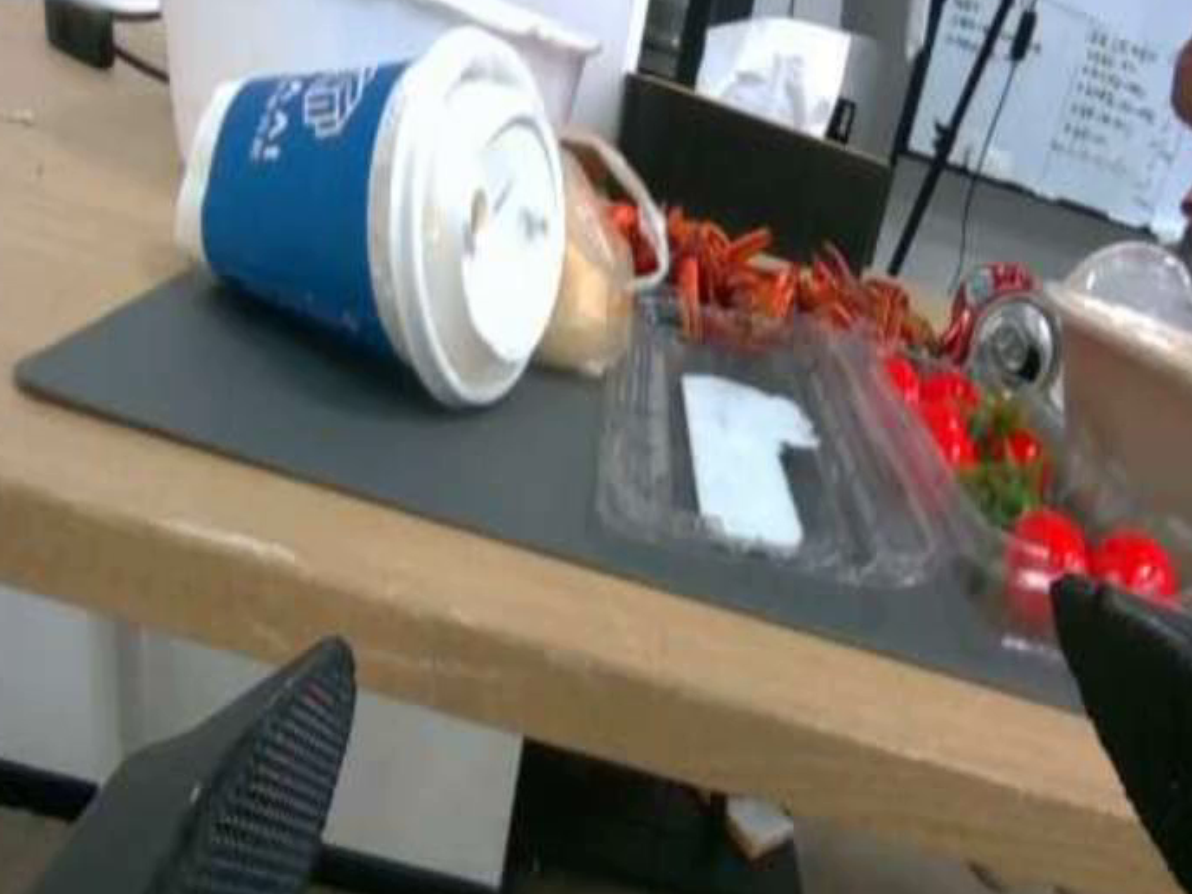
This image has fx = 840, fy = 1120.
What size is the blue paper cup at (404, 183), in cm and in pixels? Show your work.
Real size ≈ 12.2 cm
Edges: (226, 83), (561, 272)
Size in the image = √((561 - 226)² + (272 - 83)²) = 385 px
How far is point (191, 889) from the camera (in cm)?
7.8
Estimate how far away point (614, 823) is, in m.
1.16
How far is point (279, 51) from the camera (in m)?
0.33
